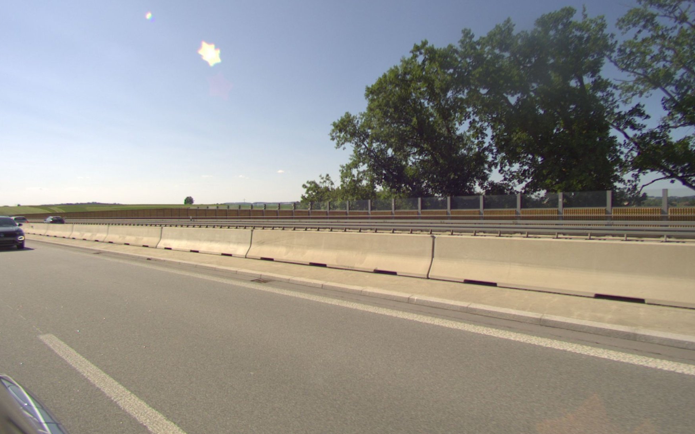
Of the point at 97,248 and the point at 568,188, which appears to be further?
the point at 568,188

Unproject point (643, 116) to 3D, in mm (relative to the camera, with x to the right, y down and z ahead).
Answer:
(21048, -6920, 28007)

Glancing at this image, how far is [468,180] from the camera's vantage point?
29.7 m

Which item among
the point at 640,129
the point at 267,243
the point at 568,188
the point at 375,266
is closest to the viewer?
the point at 375,266

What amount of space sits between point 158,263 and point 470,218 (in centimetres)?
1639

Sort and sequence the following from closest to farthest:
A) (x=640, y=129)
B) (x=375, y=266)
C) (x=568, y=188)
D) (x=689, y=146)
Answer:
(x=375, y=266) < (x=568, y=188) < (x=640, y=129) < (x=689, y=146)

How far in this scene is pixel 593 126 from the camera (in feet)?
87.5

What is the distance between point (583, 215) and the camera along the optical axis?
735 inches

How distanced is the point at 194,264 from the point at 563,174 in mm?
21859

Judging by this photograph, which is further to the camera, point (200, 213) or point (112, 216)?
point (112, 216)

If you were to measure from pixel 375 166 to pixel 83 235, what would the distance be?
65.3 feet

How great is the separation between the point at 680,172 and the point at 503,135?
41.8 ft

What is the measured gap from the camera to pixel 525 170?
3266 centimetres

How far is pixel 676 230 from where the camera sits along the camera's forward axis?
15471mm

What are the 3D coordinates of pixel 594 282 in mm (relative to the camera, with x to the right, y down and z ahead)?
(3602, 925, 5792)

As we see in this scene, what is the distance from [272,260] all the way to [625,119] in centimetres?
3015

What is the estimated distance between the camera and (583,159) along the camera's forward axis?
24.3 metres

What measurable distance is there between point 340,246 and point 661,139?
28130 millimetres

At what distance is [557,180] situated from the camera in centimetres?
2382

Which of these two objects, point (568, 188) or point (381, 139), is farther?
point (381, 139)

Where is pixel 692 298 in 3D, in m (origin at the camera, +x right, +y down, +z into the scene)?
(4.37, 1.01, 5.04)

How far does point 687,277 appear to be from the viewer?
516 cm

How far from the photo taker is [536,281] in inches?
247
